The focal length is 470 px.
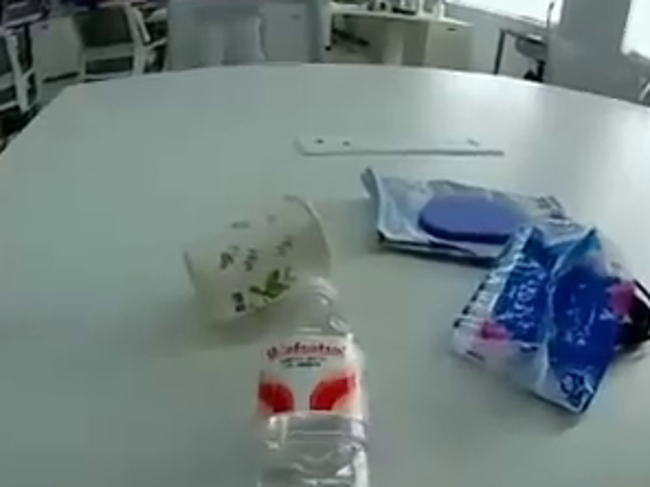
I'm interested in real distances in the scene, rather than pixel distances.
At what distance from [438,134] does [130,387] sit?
0.56 m

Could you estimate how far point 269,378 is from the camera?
204 mm

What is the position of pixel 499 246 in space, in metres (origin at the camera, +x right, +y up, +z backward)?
(0.158, 0.000, -0.399)

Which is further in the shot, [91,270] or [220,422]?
[91,270]

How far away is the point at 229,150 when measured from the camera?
0.57 meters

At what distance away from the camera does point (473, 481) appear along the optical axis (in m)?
0.21

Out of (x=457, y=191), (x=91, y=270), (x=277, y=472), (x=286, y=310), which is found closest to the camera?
(x=277, y=472)

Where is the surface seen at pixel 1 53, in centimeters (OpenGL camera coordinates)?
(-188.6, 117.9, -205.5)

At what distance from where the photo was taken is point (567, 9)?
8.627 ft

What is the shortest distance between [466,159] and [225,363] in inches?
17.62

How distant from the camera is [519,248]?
33.7 centimetres

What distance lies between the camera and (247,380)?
26.3 centimetres

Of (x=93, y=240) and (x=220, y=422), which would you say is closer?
(x=220, y=422)

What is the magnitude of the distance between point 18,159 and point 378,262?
0.55 m

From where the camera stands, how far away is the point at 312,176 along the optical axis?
1.674 feet

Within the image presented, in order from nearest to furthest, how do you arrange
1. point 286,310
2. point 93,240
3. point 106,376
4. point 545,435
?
point 545,435, point 106,376, point 286,310, point 93,240

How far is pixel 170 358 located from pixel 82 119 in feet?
2.01

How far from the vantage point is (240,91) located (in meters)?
0.83

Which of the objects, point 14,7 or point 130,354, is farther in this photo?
point 14,7

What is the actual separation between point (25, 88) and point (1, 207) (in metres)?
2.53

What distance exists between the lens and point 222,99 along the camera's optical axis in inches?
30.66

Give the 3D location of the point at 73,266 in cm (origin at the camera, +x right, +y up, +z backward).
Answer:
(-21.4, -1.4, -35.2)

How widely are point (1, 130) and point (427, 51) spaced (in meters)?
3.11
